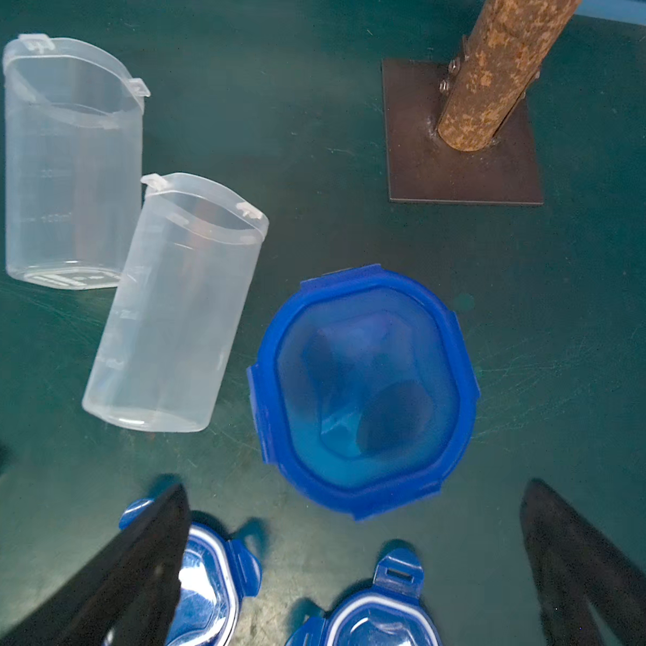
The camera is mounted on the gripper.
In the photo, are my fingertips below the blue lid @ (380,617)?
No.

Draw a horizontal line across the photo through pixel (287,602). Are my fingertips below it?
No.

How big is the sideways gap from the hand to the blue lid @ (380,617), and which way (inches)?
0.8 inches to the right.

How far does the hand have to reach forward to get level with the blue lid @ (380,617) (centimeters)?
6.8 centimeters.

